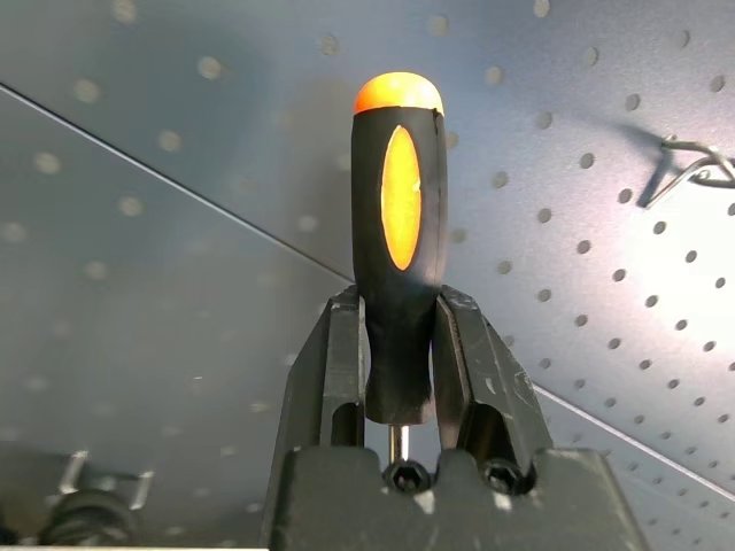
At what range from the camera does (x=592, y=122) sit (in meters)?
0.160

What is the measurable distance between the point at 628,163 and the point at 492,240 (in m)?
0.060

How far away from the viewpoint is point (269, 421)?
182 millimetres

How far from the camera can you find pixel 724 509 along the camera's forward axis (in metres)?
0.279

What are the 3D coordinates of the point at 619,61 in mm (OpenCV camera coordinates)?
(87, -73, 153)

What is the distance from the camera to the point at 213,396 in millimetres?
172

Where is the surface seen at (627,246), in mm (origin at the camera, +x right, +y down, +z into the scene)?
(108, -12, 184)

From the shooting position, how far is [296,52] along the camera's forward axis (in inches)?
5.25

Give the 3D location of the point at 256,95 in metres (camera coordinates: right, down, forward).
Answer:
(-0.033, -0.054, 0.136)

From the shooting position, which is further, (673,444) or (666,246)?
(673,444)

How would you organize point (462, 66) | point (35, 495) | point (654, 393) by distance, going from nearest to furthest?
point (462, 66) → point (35, 495) → point (654, 393)

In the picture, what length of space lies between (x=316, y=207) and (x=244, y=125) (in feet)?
0.112

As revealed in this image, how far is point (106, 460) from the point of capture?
0.173m

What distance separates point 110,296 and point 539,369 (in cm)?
17.3

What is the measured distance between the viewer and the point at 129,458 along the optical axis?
0.175m

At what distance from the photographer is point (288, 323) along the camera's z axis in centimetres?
16.7

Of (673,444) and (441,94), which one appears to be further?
(673,444)

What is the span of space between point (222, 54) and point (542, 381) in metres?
0.181

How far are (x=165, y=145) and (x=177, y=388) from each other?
0.088 m

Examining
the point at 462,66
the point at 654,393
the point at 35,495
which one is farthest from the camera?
the point at 654,393

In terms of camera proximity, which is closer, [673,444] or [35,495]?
[35,495]

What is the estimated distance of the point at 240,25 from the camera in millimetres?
128

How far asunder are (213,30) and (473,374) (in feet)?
0.381
